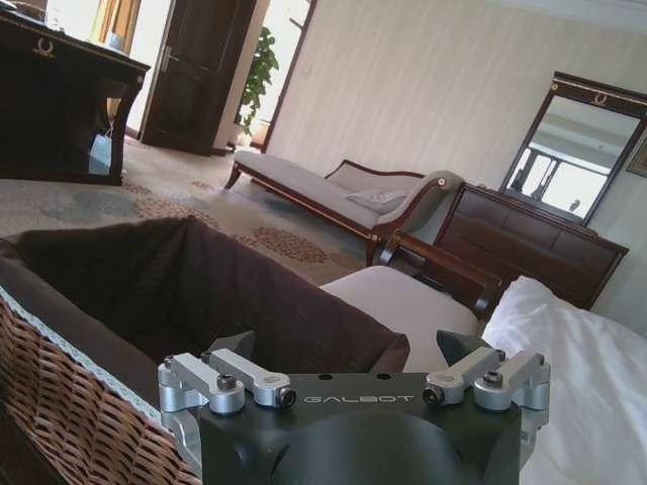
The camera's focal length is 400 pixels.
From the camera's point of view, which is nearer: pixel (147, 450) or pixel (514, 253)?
pixel (147, 450)
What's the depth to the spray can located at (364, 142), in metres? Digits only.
no spray can visible
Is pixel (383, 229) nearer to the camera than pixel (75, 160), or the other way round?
pixel (75, 160)
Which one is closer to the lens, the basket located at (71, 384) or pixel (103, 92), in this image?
basket located at (71, 384)
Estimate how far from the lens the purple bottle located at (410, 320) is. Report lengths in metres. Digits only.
not in frame
